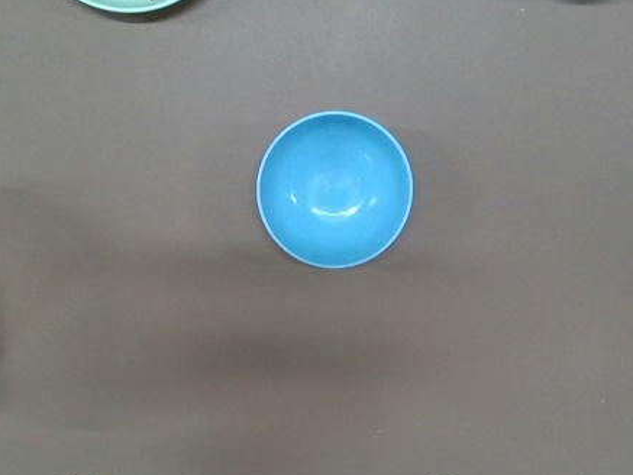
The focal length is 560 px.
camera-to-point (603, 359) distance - 576 millimeters
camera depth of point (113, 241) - 549 millimeters
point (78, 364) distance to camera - 575 millimeters
